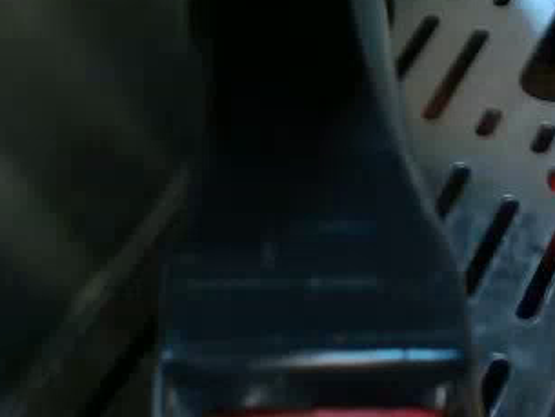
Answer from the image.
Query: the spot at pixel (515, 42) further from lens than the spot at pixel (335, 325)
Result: Yes
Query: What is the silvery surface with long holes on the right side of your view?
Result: It looks like a slotted metal grate.
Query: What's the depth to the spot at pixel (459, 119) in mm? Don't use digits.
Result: Three hundred sixteen millimetres
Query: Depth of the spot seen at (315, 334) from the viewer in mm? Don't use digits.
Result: Eighty-six millimetres
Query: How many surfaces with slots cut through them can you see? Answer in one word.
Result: One
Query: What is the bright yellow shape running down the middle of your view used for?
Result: That shape is black, not yellow.
